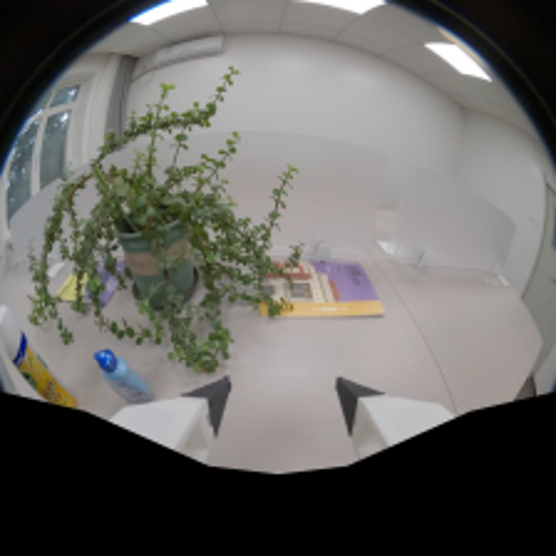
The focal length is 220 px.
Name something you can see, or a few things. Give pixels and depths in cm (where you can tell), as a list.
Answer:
- white table (410, 336): 36.8 cm
- window (38, 155)
- leafy potted plant (155, 242): 26.9 cm
- blue-capped bottle (115, 371): 17.8 cm
- purple book (348, 281): 48.0 cm

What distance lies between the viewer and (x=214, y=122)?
0.738m

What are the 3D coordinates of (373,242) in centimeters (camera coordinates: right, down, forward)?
(33.2, -13.1, 69.9)

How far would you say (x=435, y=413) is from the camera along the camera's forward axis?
6.2 cm

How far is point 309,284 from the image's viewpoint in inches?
18.47

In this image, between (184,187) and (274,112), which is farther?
(274,112)

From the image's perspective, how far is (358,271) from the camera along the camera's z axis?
510 mm

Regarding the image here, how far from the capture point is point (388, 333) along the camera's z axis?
374 mm

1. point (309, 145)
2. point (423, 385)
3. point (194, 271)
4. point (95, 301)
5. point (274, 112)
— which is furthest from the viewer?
point (274, 112)

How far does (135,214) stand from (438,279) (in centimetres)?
77.7

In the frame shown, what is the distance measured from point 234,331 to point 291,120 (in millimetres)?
906

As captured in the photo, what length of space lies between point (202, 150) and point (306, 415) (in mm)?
513

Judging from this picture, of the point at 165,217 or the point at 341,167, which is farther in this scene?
the point at 341,167

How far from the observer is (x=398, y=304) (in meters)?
0.446

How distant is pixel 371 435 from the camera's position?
70 millimetres

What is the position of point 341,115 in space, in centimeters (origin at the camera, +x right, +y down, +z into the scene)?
(29.3, -76.3, 75.6)

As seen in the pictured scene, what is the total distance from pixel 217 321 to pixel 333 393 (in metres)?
0.211

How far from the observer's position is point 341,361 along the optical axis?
0.326 m
